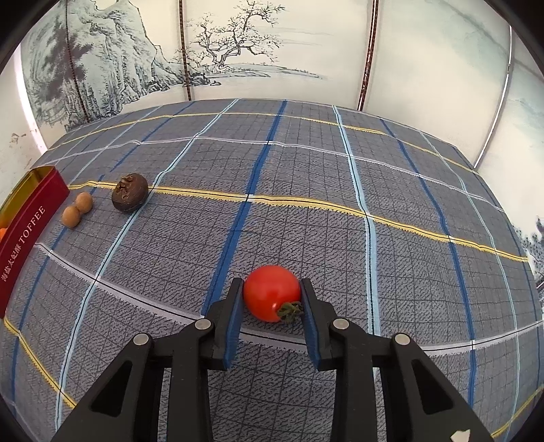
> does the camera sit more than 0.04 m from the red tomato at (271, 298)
Yes.
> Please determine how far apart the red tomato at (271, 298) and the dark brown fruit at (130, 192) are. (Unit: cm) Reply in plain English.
The estimated distance from the dark brown fruit at (130, 192) to the red tomato at (271, 298) is 16.0 cm.
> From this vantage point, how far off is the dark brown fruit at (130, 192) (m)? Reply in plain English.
The camera is separated from the dark brown fruit at (130, 192) by 0.160 m.
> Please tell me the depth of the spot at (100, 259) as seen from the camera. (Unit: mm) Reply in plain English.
The camera is separated from the spot at (100, 259) by 136 mm.
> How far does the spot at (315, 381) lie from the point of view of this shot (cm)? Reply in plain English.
Measured from the camera, the spot at (315, 381) is 9.3 cm away.
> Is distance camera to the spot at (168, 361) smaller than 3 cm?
No.
